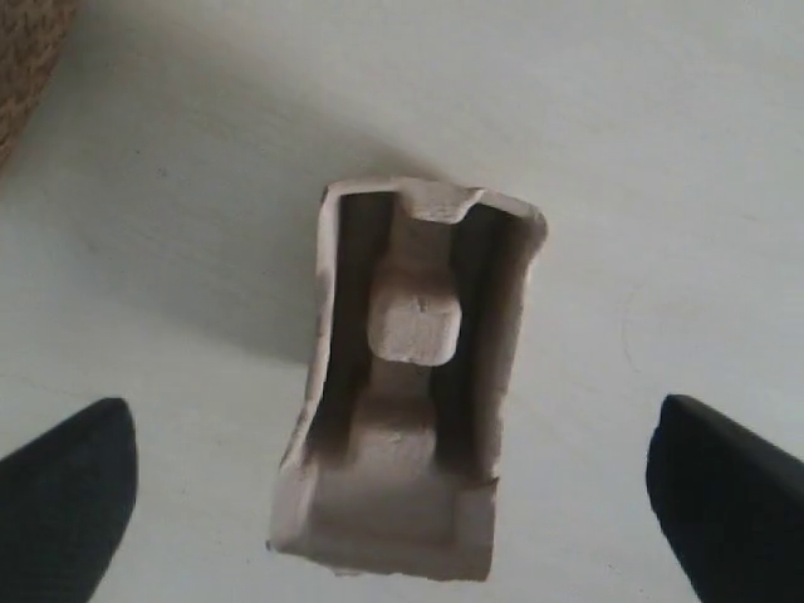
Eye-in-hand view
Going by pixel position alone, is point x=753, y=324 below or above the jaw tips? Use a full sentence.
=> Point x=753, y=324 appears above the jaw tips in the photo.
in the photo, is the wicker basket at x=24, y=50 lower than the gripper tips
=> No.
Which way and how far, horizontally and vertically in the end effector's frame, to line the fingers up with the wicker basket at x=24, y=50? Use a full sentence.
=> Aligning the claw with the wicker basket at x=24, y=50 in the tool frame takes 9.9 centimeters to the left and 7.0 centimeters up.
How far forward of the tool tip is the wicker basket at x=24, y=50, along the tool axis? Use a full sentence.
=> The forward distance from the fingertips along the gripper's pointing direction to the wicker basket at x=24, y=50 is 7.6 centimeters.
